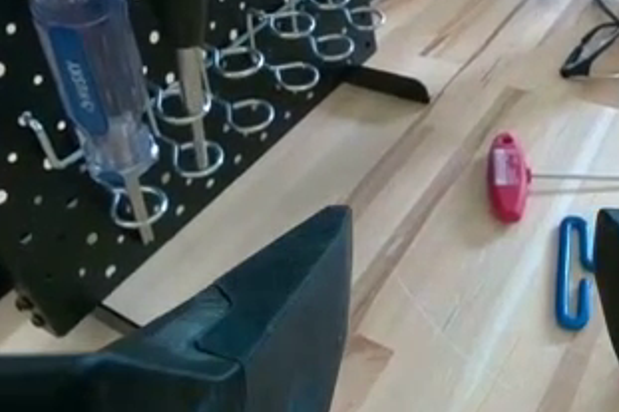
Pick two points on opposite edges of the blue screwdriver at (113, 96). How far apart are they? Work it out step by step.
True span: about 2.8 cm
Edges: (65, 114), (144, 86)
Span in pixels = sqrt((144 - 65)^2 + (114 - 86)^2) = 84 px
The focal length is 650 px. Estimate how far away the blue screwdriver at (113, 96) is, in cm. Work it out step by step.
Distance = focal length * true span / span in pixels = 650 * 2.8 / 84 = 21.7 cm
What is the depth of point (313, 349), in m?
0.08
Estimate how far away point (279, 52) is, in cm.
41.0
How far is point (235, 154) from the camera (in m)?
0.41
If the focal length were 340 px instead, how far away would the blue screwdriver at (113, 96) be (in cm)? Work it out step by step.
Distance = focal length * true span / span in pixels = 340 * 2.8 / 84 = 11.3 cm
